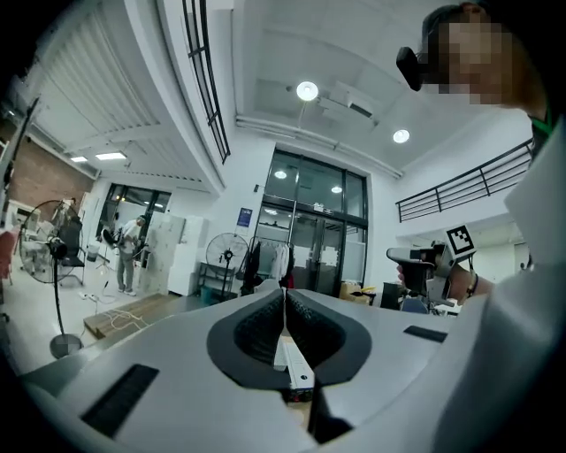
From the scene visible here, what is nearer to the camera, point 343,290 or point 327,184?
point 343,290

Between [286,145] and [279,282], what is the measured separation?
417.9cm

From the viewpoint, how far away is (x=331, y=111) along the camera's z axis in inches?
126.51

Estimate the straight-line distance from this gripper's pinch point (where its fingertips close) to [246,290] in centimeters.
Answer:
309.8

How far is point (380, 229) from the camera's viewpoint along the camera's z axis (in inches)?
160.65

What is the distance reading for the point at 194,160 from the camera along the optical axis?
5.927 feet

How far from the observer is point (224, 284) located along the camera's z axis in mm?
2310

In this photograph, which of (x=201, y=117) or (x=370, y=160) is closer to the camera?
(x=201, y=117)

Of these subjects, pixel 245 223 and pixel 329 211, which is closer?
pixel 245 223

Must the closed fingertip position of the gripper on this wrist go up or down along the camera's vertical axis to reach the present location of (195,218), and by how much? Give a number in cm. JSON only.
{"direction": "up", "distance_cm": 22.1}

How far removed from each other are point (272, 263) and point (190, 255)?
189.1cm

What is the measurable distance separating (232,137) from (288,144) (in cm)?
183.8

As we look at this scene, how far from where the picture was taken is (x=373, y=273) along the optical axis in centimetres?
371.6

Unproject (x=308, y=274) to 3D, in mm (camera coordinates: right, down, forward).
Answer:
(694, 1414, 3667)

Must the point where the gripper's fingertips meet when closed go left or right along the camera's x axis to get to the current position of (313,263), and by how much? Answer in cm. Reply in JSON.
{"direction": "right", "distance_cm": 85.2}

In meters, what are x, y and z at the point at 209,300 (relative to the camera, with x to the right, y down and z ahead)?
(-1.514, 1.522, 2.301)

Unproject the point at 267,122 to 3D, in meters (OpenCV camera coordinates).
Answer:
(-0.497, -3.123, 3.458)

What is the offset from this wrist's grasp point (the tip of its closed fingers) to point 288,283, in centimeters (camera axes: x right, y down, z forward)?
(10.5, 131.0, 287.2)

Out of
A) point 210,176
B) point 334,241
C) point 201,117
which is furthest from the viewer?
point 334,241

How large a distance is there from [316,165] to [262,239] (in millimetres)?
3293

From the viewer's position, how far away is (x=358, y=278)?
393.8 centimetres

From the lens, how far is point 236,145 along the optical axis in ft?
11.981

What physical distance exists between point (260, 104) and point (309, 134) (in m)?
2.118

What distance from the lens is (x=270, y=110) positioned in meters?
3.920

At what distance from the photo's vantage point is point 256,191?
3.490 metres

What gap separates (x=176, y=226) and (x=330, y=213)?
13.771ft

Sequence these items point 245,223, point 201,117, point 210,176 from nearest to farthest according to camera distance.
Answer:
point 201,117
point 210,176
point 245,223
